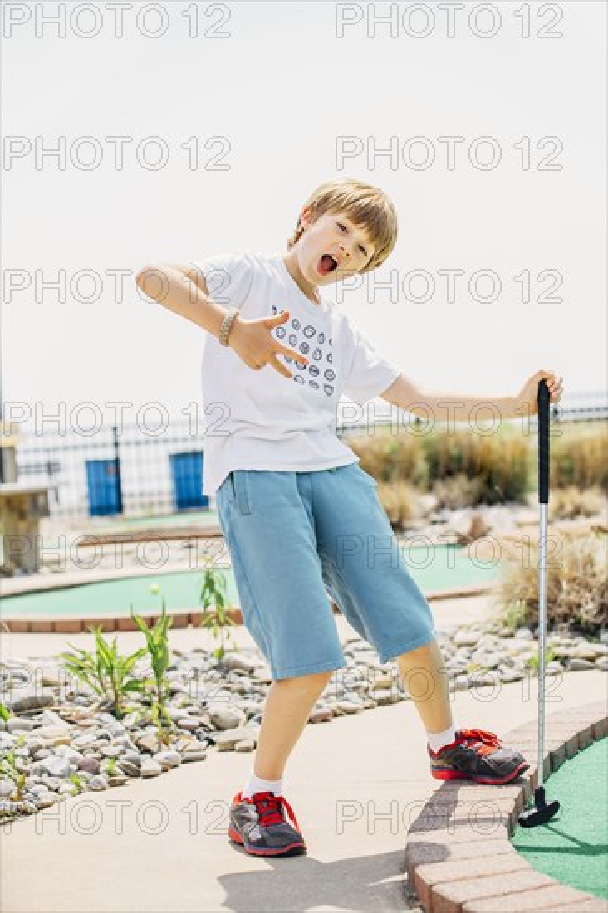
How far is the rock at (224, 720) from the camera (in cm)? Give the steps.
Opposite edges: (208, 718), (245, 718)
Real size ≈ 11.5 cm
Apparent size = 245 - 208 = 37 px
Focal length ≈ 1400 px
Depth = focal length * real size / apparent size = 1400 * 11.5 / 37 = 435.1 cm
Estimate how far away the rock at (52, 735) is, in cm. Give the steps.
Opposite edges: (39, 737), (69, 736)
Real size ≈ 9.5 cm
Apparent size = sqrt((69 - 39)^2 + (737 - 736)^2) = 30 px
Depth = focal length * real size / apparent size = 1400 * 9.5 / 30 = 443.3 cm
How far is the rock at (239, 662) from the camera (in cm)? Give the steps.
Opposite edges: (219, 661), (255, 666)
Real size ≈ 13.7 cm
Apparent size = sqrt((255 - 219)^2 + (666 - 661)^2) = 36 px
Depth = focal length * real size / apparent size = 1400 * 13.7 / 36 = 532.8 cm
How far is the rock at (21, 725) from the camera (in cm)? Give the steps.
Opposite edges: (4, 725), (34, 725)
Real size ≈ 9.4 cm
Apparent size = 34 - 4 = 30 px
Depth = focal length * real size / apparent size = 1400 * 9.4 / 30 = 438.7 cm
